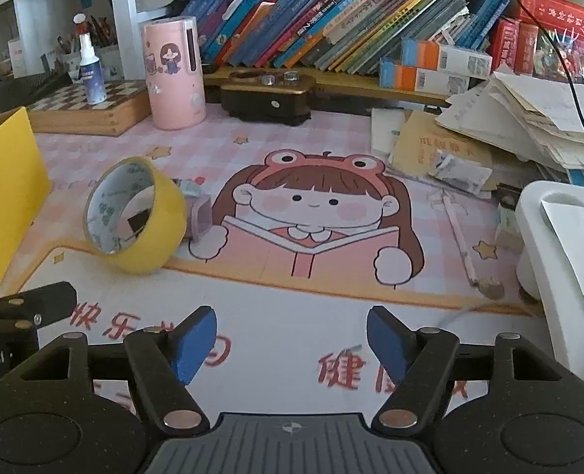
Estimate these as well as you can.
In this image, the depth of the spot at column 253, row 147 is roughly 46 cm.
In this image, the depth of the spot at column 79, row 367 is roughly 7 cm.
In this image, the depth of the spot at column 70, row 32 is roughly 77 cm.
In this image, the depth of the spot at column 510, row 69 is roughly 49 cm.
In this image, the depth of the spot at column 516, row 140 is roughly 38 cm.
